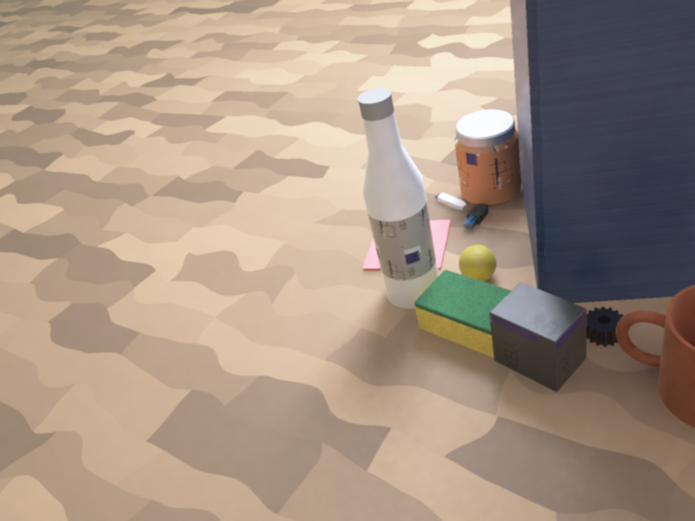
* **measured depth of the spot at [611, 326]:** 0.585 m
* **measured depth of the sponge at pixel [460, 310]:** 0.615 m
* **measured depth of the gear at pixel [602, 326]:** 0.588 m
